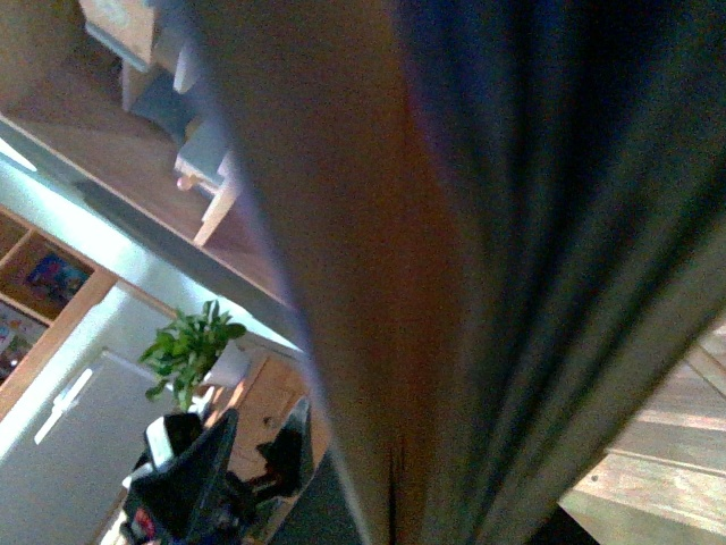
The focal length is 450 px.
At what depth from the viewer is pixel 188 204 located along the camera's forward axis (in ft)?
2.658

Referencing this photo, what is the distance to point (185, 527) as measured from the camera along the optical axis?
0.913 feet

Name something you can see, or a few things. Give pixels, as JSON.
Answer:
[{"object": "potted plant", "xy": [193, 346]}]

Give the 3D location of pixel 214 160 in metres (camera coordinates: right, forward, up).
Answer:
(-0.241, 0.733, 0.191)

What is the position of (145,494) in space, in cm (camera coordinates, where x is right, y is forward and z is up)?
(-13.7, 28.1, -13.6)

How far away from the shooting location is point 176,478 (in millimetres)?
285

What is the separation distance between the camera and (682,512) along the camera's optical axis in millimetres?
912

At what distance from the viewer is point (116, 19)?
18.31 inches

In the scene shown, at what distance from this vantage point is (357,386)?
0.276ft

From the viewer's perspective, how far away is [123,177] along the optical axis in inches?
30.40

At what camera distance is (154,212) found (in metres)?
0.785
